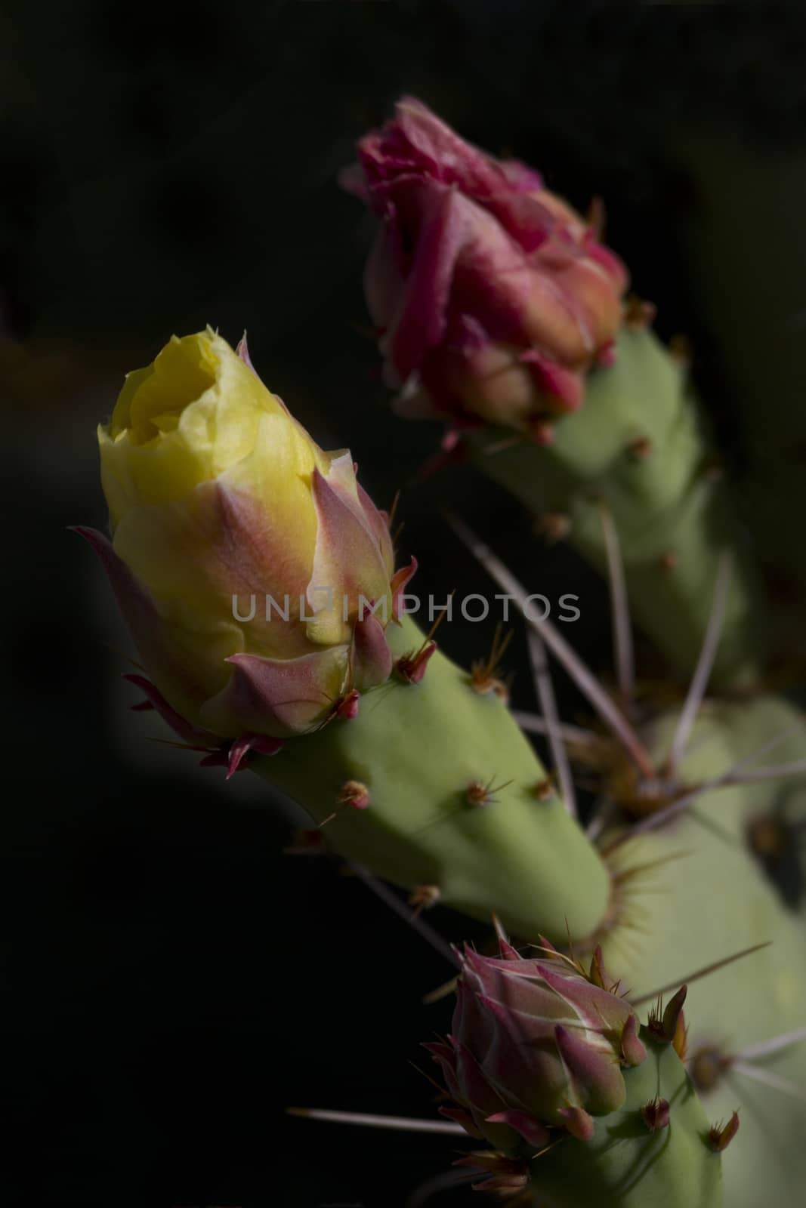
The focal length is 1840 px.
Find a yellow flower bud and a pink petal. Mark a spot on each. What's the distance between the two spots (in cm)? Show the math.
Yellow flower bud: pixel (241, 549), depth ≈ 16.8 cm
Pink petal: pixel (144, 620), depth ≈ 17.2 cm
Difference in the image plane ≈ 1.1 cm
Depth difference = 17.2 - 16.8 = 0.4 cm
Straight-line distance = sqrt(difference in the image plane^2 + depth difference^2) = sqrt(1.1^2 + 0.4^2) = 1.2 cm
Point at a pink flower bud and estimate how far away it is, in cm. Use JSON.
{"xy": [479, 277], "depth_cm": 21.5}
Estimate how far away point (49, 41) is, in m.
0.267
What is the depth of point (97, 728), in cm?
28.1
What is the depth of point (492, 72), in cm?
27.1
